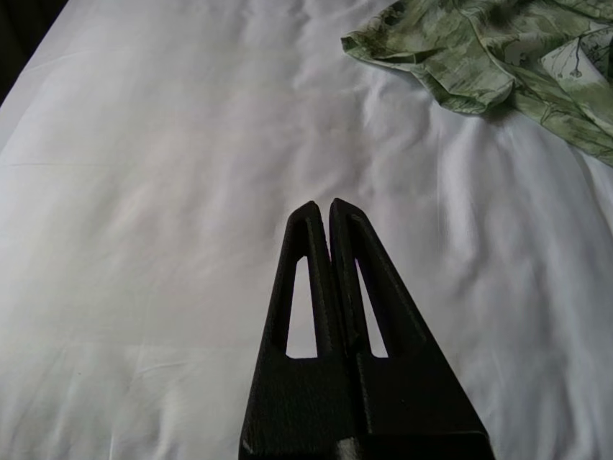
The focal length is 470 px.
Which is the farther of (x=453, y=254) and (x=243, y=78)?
(x=243, y=78)

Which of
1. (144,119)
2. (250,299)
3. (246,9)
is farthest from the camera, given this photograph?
(246,9)

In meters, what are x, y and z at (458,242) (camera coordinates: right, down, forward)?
(0.117, 0.010, 0.367)

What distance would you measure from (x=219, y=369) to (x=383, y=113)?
29.0 cm

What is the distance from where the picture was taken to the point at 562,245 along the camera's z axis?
36.8 cm

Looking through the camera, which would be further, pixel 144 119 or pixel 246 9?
pixel 246 9

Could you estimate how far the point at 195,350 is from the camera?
0.284 m

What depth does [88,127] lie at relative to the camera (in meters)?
0.385

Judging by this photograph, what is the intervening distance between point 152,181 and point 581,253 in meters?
0.334

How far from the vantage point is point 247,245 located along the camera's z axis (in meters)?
0.339

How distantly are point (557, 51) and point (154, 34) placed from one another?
41.3 cm

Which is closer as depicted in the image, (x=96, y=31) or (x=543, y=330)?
(x=543, y=330)

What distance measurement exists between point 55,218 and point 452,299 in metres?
0.294

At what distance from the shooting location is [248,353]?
0.290m

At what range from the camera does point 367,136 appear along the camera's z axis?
0.429 meters

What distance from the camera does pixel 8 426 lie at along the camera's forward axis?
248mm

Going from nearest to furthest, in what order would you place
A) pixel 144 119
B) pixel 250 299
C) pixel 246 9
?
pixel 250 299 < pixel 144 119 < pixel 246 9

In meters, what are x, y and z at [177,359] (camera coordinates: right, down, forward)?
(-0.080, 0.079, 0.279)

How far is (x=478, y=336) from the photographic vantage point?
12.85 inches

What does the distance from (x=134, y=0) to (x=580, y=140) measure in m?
0.485

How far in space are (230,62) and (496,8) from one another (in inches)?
12.14

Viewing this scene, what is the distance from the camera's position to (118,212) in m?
0.337

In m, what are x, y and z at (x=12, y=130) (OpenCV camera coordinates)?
(-0.243, -0.082, 0.369)
